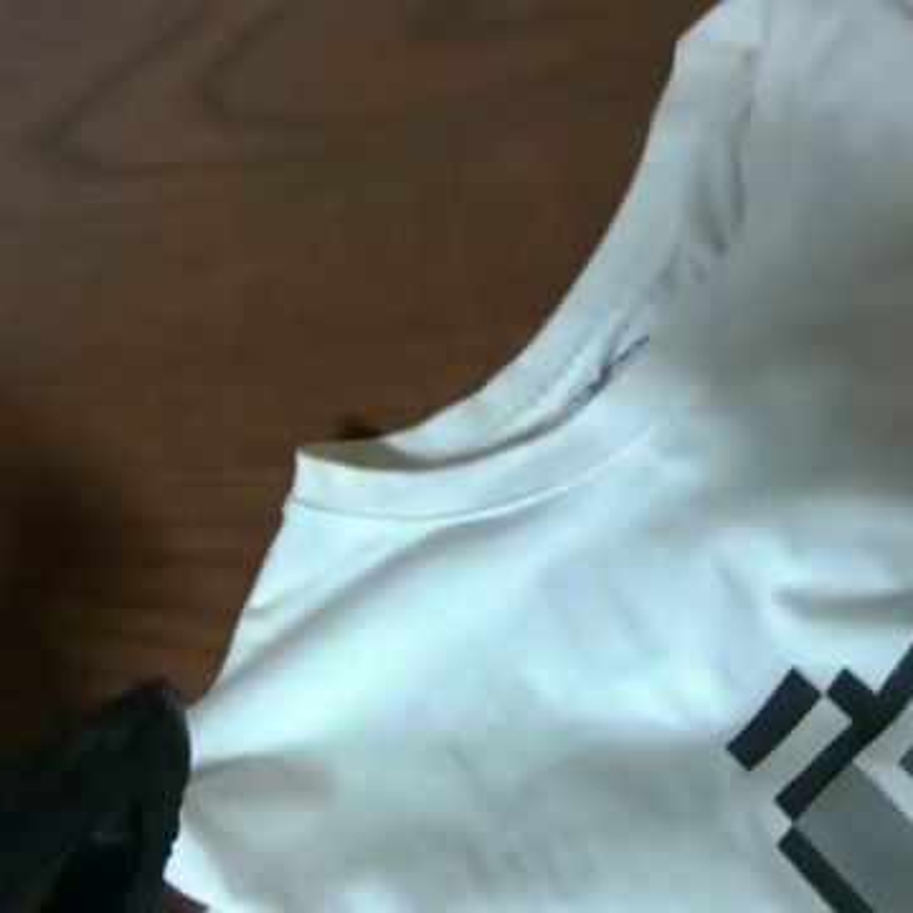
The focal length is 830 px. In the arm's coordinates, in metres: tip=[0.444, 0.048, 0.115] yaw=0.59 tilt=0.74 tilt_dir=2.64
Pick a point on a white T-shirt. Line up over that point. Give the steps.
White T-shirt: pixel (853, 478)
Spot straight below the gripper: (749, 690)
Error right in the picture ≈ 0.027 m
Error up in the picture ≈ 0.052 m
Picture right, in the arm's axes = (cos(yaw), sin(yaw)) = (cos(0.59), sin(0.59)) = (0.831, 0.556)
Picture up, in the arm's axes = (-sin(yaw), cos(yaw)) = (-0.556, 0.831)
Move = error right * picture right + error up * picture up = 0.027 * (0.831, 0.556) + 0.052 * (-0.556, 0.831) = (-0.006, 0.058) m
Target = tip + move = (0.444, 0.048) + (-0.006, 0.058) = (0.438, 0.106) m
Length of the move = sqrt((-0.006)^2 + 0.058^2) = 0.058 m
Lined up before moving (within 0.02 m)? 0.058 >= 0.02, so no
